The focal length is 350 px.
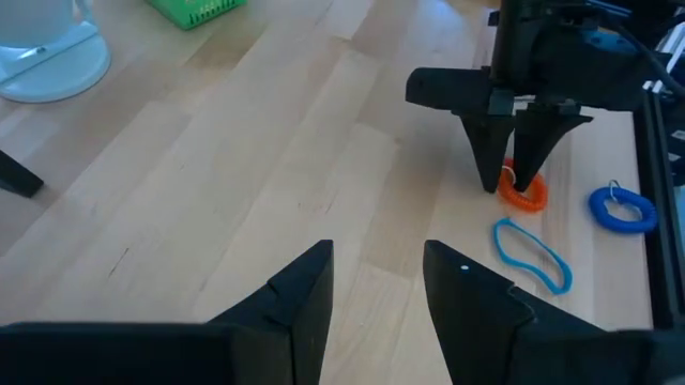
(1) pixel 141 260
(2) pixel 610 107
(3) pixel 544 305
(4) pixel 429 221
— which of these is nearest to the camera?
(3) pixel 544 305

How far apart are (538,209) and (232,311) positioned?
31.0 cm

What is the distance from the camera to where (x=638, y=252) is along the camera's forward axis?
0.298m

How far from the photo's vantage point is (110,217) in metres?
0.266

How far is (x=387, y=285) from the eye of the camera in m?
0.262

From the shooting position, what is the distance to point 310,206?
0.288m

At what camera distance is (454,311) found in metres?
0.082

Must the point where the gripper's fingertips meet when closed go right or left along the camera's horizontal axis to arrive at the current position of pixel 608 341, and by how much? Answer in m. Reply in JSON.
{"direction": "right", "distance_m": 0.021}

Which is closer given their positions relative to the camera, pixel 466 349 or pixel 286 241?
pixel 466 349

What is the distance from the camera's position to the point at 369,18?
42.4cm

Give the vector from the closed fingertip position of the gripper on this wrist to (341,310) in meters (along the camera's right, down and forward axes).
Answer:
(-0.013, 0.063, 0.139)

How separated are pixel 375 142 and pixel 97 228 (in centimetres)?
23.8

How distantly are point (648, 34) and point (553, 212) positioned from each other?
0.330 meters

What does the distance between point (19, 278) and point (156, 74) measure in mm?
211

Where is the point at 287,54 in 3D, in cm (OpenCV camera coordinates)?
(-6.4, -15.5, 37.7)

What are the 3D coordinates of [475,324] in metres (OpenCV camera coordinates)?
(0.027, 0.027, 0.072)

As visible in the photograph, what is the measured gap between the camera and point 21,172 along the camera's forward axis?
0.820 feet

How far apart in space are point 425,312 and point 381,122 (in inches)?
7.19

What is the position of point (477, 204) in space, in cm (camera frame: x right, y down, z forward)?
(11.7, 0.8, 30.5)

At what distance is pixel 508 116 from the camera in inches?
10.15

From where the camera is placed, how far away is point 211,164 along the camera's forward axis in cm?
29.8

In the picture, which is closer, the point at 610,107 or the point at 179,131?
the point at 610,107

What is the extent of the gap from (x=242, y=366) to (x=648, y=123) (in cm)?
49.0

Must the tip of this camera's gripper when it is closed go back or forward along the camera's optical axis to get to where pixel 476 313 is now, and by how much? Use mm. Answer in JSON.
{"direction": "back", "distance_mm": 38}

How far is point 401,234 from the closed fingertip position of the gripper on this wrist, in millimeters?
178

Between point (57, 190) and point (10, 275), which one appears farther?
point (57, 190)

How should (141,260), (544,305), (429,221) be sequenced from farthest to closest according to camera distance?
1. (429,221)
2. (141,260)
3. (544,305)
